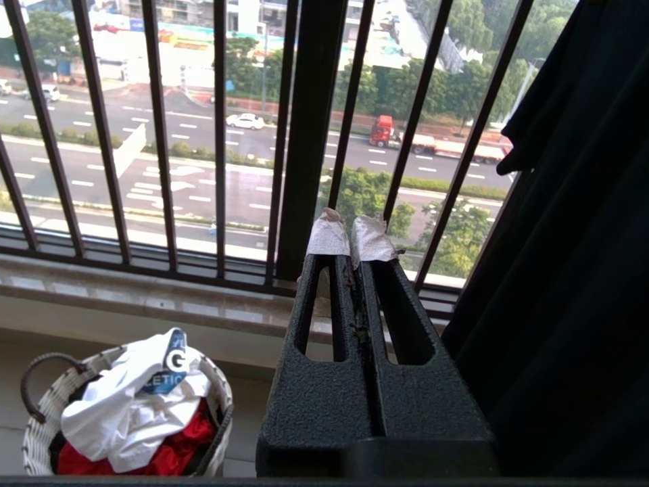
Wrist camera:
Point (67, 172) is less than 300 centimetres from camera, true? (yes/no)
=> Yes.
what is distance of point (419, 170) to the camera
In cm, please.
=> About 99.9 centimetres.
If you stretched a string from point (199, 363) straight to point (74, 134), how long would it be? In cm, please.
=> About 59.0 centimetres.
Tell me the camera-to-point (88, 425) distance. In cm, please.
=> About 73.0 centimetres.
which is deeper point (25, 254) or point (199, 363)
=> Point (25, 254).
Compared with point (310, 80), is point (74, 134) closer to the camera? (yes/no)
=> No.
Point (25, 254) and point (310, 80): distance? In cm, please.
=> About 91.1 centimetres.
